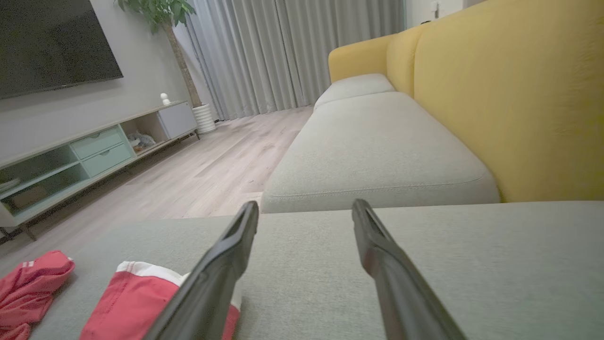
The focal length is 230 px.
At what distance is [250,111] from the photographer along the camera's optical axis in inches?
150.70

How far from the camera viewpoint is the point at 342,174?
57.1cm

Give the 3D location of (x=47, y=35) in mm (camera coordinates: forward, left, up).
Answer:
(1714, 2032, 1231)

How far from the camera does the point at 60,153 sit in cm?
171.6

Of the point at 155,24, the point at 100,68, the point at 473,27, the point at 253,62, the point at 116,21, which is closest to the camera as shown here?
the point at 473,27

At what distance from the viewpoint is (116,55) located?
236.0cm

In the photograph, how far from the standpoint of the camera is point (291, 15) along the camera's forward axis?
10.117 ft

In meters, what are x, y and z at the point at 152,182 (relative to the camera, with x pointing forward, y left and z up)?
(1.943, 1.257, 0.058)

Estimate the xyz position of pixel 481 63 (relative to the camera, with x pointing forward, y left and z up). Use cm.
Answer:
(55.8, -44.3, 31.0)

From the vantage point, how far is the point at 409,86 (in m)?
1.393

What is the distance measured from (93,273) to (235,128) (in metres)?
3.014

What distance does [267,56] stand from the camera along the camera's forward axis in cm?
338.9

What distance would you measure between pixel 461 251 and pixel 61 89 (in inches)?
114.32

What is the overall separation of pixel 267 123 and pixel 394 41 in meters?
1.727

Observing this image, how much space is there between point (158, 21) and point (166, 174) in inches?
79.90

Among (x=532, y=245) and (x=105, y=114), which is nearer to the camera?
(x=532, y=245)

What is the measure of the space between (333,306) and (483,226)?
0.230m

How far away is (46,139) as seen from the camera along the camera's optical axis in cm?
177.7

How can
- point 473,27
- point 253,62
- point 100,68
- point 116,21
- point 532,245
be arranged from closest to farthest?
point 532,245 < point 473,27 < point 100,68 < point 116,21 < point 253,62

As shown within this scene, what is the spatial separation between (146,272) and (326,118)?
0.936 meters

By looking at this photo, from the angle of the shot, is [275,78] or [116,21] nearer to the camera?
[116,21]

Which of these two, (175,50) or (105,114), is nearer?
(105,114)

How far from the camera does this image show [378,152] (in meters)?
0.610
